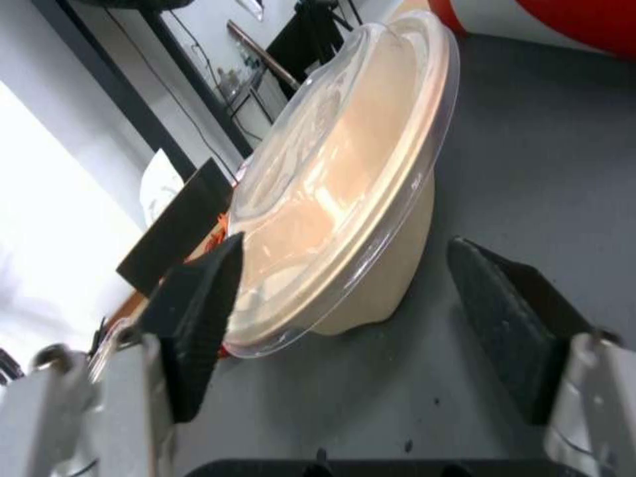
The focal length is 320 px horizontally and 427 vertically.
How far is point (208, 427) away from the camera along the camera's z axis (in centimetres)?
24.5

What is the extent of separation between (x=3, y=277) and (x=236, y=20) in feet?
7.027

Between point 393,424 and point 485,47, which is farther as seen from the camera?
point 485,47

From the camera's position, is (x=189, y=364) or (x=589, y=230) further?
(x=589, y=230)

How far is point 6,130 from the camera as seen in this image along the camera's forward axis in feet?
2.012

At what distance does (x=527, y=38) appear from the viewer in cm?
20.8

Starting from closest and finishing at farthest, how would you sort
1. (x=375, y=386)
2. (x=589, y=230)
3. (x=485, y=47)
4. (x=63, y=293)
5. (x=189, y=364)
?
(x=189, y=364)
(x=589, y=230)
(x=375, y=386)
(x=485, y=47)
(x=63, y=293)

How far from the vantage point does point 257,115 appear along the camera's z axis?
5.684 feet

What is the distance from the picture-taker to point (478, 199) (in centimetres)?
17.4

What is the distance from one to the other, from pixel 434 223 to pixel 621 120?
0.287 feet

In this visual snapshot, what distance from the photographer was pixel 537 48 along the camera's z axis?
212 mm

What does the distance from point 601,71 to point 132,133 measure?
936 mm

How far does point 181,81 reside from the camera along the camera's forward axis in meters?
1.126

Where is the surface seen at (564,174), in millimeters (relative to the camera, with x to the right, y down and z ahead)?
(112, -22, 145)

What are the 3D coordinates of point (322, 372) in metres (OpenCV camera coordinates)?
(0.002, 0.058, 0.186)

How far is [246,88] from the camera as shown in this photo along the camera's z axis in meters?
1.689

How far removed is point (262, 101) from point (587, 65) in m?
1.757
